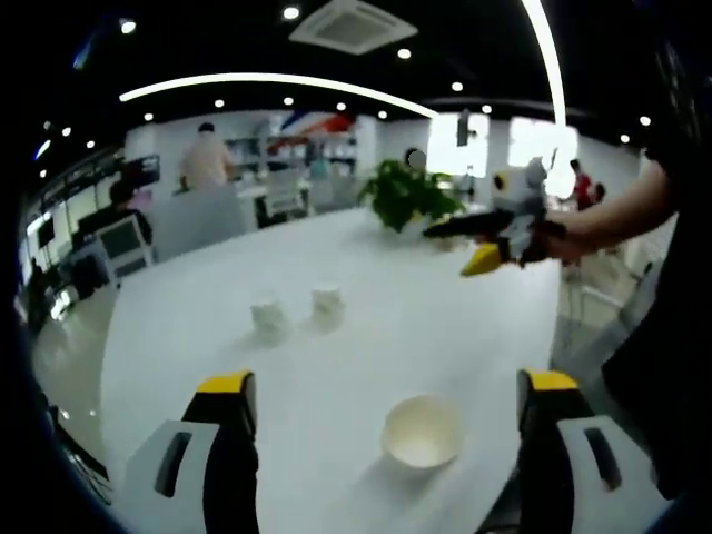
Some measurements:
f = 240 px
How far off is the surface at (244, 244) from whoever took this picture (metres)? Digits only.
=> 0.857
Quick one: the surface at (191, 263) or the surface at (227, 187), which is farther out from the camera?
=> surface at (227, 187)
Where along the depth axis is the surface at (304, 135), counting from the camera (metres)? Digits only.
=> 4.653
At what distance from the camera does the surface at (269, 191) appear (metres)? Digits only.
=> 2.522
Does the surface at (272, 408) appear deeper in the image than the surface at (500, 147)? Answer yes or no.
=> No
In three-dimensional space, how far apart are the surface at (227, 187) and the surface at (272, 408) (metres)? Digits only.
=> 1.018
